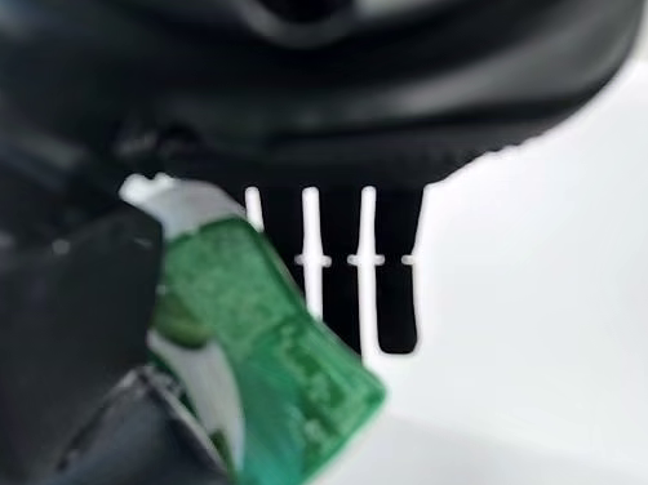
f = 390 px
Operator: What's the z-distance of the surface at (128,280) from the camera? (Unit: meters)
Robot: Roughly 0.061 meters from the viewpoint.
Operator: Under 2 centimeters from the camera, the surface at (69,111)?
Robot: no
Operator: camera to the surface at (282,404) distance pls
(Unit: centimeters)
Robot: The camera is 7.9 centimeters from the surface at (282,404).
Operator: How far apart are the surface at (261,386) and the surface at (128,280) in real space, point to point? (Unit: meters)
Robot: roughly 0.035 meters
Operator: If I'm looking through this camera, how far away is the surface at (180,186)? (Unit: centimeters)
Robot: Approximately 9.3 centimeters.
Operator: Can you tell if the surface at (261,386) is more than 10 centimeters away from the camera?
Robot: no
